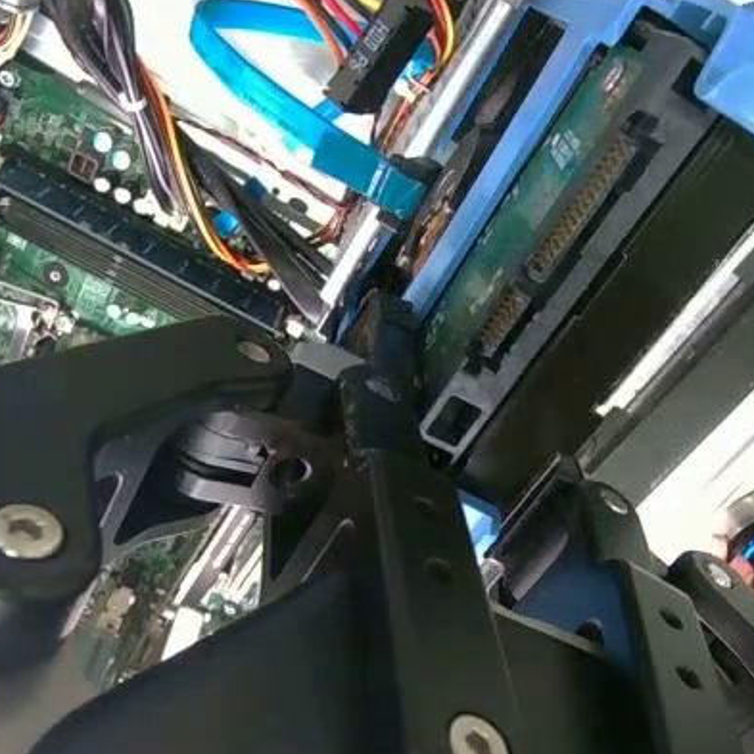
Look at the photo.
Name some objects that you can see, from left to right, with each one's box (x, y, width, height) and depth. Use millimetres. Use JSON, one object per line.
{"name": "green motherboard", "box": [75, 520, 136, 171], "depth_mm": 420}
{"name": "green motherboard", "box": [422, 48, 219, 345], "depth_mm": 118}

